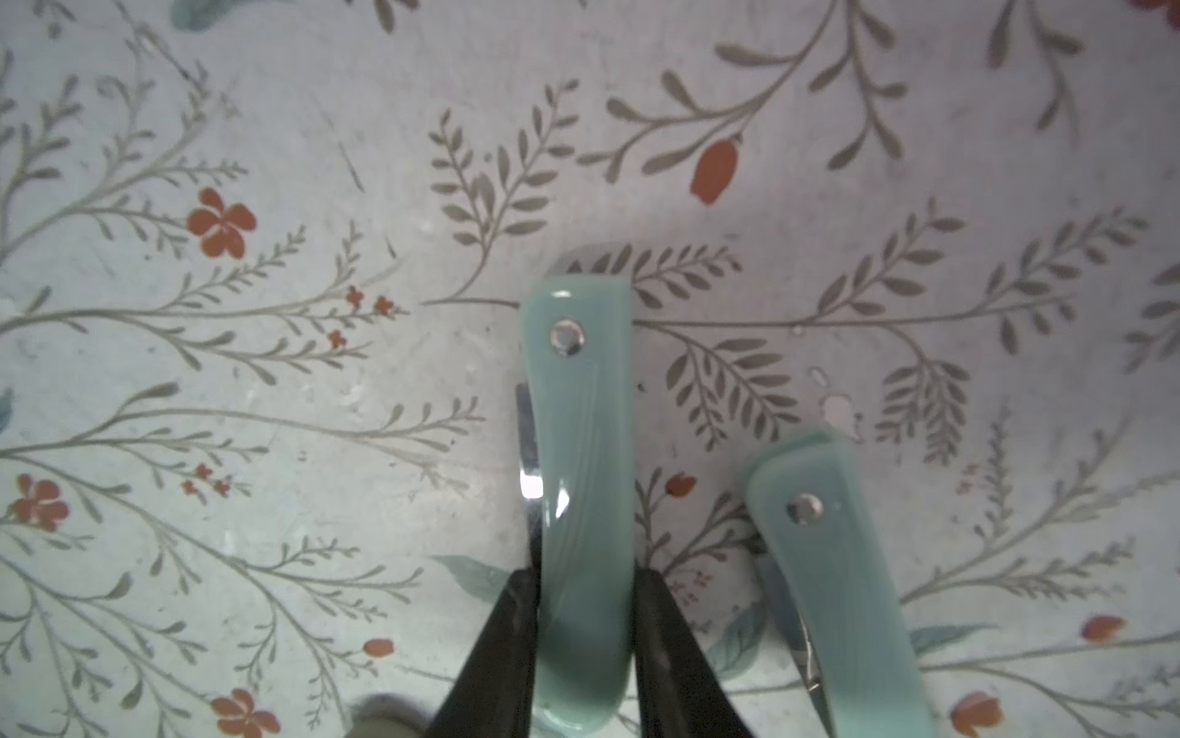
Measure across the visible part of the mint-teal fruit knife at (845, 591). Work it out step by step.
Physical size ≈ 2.5 cm
Opposite edges: (773, 615), (889, 578)
Size in pixels = √((889 − 773)² + (615 − 578)²) = 122 px
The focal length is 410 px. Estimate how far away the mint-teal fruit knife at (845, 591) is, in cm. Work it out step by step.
Distance = focal length × physical size / size in pixels = 410 × 2.5 / 122 = 8.4 cm
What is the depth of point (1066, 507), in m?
0.087
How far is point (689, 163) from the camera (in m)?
0.080
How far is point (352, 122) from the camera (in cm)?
8.3
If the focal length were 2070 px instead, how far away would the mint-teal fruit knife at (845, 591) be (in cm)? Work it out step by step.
Distance = focal length × physical size / size in pixels = 2070 × 2.5 / 122 = 42.4 cm
